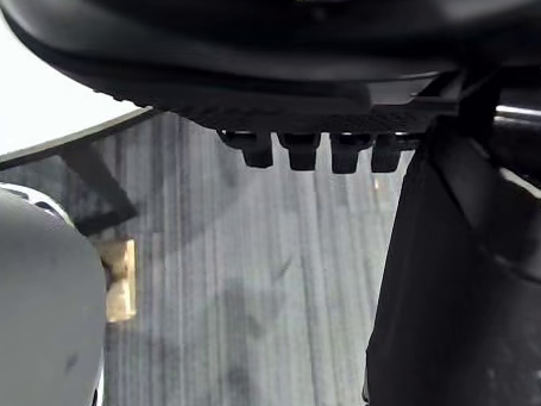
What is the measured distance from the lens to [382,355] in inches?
3.06

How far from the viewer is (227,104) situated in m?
0.07

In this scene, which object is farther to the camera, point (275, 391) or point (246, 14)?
point (275, 391)

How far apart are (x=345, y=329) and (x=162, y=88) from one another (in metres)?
0.77

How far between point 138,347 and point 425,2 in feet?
2.80

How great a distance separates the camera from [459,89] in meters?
0.06

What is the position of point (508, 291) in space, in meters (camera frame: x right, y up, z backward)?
(0.032, -0.012, -0.044)

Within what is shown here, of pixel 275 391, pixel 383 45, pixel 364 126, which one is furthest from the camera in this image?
pixel 275 391

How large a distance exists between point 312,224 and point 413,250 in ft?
2.46

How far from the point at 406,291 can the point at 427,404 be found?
0.02 metres

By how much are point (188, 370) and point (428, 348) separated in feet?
2.61

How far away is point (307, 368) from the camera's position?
0.75 m

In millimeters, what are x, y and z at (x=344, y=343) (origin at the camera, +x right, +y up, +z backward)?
(158, -299, -752)

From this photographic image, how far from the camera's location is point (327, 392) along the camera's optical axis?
2.413 feet

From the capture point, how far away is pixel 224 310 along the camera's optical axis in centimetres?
78.5

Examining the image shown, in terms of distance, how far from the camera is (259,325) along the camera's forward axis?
0.77m

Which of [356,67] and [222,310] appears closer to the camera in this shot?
[356,67]

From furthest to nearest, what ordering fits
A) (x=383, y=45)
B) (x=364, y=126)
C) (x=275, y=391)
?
(x=275, y=391) → (x=364, y=126) → (x=383, y=45)

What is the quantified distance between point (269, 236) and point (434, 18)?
2.541 ft

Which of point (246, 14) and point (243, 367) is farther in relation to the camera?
point (243, 367)

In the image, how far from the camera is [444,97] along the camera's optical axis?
5.8cm

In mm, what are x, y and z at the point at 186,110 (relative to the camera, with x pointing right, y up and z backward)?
(-17, 19, -77)

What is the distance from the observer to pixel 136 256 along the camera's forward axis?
0.81 meters
